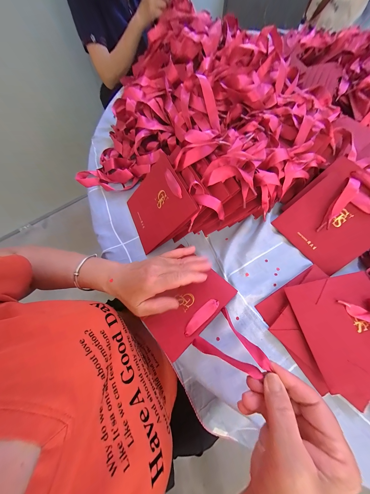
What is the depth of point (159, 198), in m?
0.31
